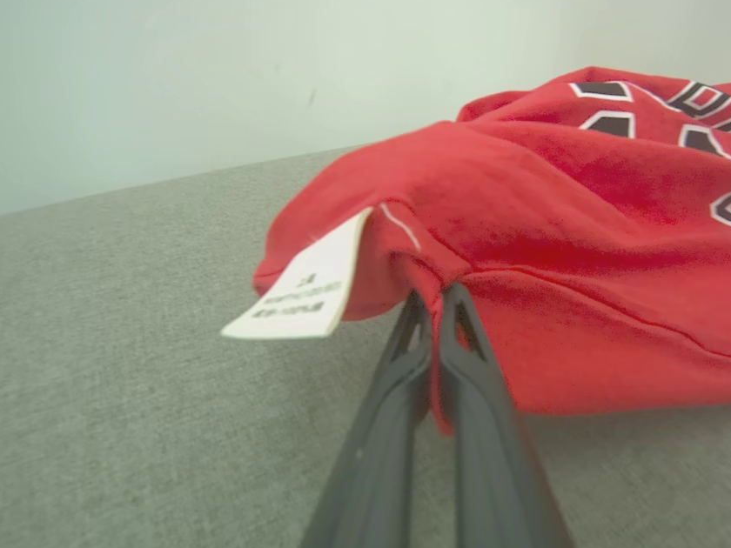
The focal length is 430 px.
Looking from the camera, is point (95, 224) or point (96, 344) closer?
point (96, 344)

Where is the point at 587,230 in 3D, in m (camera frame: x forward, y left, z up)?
(0.145, -0.082, 0.017)

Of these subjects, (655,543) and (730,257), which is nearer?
(655,543)

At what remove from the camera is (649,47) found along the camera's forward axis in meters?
0.63

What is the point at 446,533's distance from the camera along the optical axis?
4.86 inches

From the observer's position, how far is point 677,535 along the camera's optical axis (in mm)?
119

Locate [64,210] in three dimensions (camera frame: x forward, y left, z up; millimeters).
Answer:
(287, 186, 40)

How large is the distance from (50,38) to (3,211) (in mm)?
172

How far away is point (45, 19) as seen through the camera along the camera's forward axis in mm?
384

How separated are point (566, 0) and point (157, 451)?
68.2 cm

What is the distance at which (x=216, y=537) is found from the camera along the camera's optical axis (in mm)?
128

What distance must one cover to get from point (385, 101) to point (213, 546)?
0.51 metres

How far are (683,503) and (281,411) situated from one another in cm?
14.7

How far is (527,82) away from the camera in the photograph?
587 mm

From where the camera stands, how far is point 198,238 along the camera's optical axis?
24.7cm

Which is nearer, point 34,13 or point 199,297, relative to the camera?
point 199,297

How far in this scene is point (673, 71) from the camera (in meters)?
0.67
